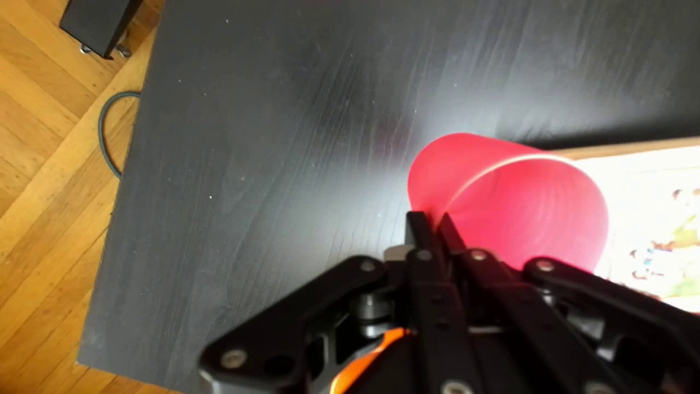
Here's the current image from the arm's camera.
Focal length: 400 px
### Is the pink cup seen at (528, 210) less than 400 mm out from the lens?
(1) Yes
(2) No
1

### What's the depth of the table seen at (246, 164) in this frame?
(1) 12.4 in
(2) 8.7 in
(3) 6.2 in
1

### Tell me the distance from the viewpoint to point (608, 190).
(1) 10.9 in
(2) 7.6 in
1

